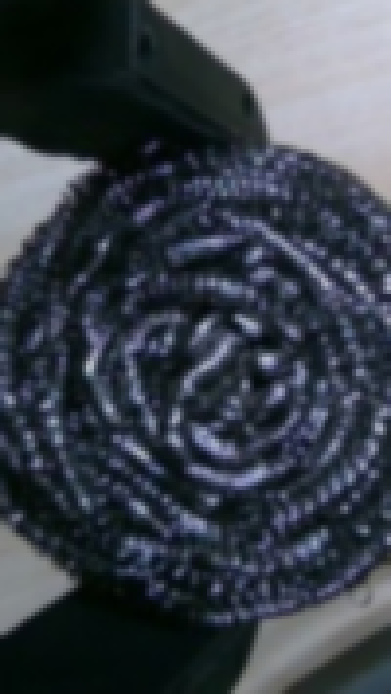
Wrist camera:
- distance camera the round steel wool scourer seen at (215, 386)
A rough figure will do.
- About 7 centimetres.
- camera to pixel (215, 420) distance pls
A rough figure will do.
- About 7 centimetres.
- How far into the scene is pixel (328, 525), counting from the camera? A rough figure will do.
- About 7 centimetres.
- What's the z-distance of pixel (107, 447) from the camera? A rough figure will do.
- About 7 centimetres.
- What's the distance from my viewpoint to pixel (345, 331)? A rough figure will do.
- About 7 centimetres.
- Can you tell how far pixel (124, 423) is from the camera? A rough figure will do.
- About 7 centimetres.
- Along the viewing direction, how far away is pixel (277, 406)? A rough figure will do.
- About 7 centimetres.
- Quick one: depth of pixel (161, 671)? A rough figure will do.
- About 7 centimetres.
